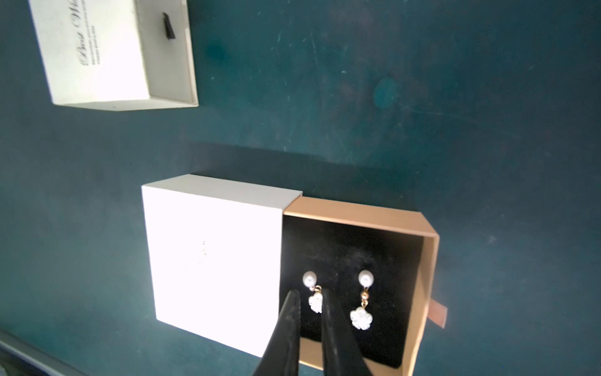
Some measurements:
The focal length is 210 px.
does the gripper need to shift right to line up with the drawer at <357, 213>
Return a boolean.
True
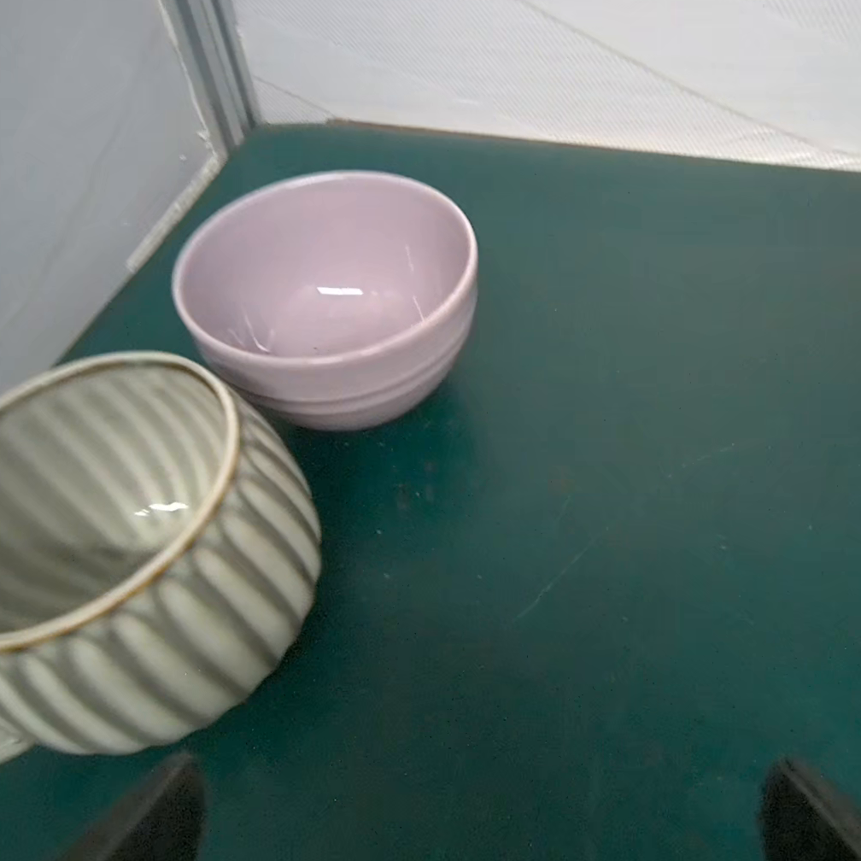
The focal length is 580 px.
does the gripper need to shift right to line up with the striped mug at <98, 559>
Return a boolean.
False
